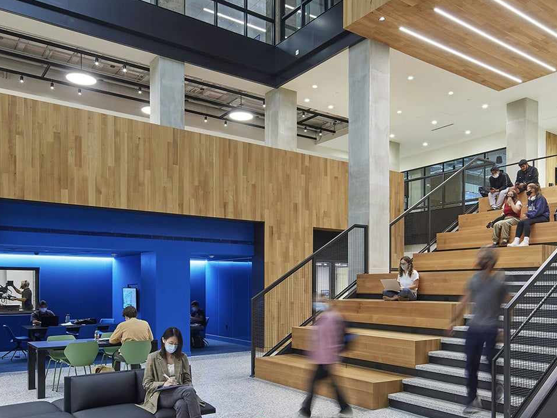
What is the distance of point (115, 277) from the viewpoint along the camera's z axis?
46.8 feet

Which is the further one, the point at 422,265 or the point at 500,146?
the point at 500,146

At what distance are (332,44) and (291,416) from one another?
334 inches

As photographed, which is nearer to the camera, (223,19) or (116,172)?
(116,172)

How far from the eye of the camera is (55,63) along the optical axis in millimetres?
13196

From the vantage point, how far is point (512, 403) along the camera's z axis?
5739 millimetres

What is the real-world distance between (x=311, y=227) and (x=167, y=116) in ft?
15.2

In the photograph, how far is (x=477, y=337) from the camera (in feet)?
20.2

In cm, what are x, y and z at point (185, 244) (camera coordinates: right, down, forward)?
(-214, 82, 1241)

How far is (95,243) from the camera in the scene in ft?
36.5

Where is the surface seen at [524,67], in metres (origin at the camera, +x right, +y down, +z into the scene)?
(5.43, -3.13, 12.18)

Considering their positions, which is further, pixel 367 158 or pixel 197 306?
pixel 197 306

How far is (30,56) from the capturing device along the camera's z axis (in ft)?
42.5

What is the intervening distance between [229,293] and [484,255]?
11244mm

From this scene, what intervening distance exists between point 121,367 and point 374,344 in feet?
13.3

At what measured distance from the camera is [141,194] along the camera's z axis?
1128 centimetres

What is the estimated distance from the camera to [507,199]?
958cm

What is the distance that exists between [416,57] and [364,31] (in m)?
1.72

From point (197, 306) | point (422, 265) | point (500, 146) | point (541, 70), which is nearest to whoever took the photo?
point (422, 265)

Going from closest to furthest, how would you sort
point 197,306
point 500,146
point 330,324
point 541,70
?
point 330,324
point 541,70
point 197,306
point 500,146

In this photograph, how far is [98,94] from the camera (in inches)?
591

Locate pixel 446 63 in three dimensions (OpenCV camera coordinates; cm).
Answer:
(360, -315, 1181)

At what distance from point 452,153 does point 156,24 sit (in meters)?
12.9
